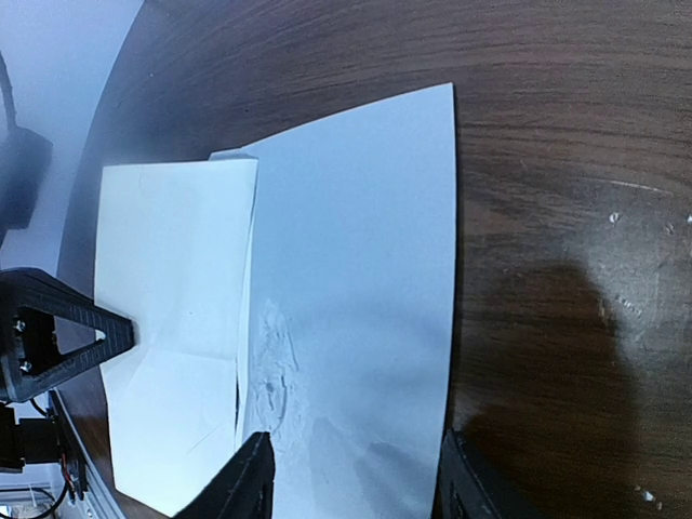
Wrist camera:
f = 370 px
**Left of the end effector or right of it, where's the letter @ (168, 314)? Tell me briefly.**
The letter @ (168, 314) lies to the gripper's left.

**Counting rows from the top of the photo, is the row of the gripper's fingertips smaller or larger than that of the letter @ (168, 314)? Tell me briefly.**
The row number is larger for the gripper's fingertips.

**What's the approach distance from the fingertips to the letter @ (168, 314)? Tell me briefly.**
Along the tool axis, the letter @ (168, 314) sits beyond the tool tip by 0.075 m.

